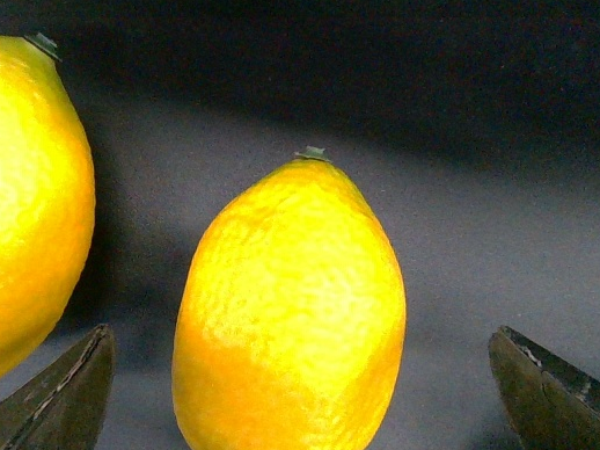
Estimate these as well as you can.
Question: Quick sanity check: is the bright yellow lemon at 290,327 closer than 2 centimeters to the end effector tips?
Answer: Yes.

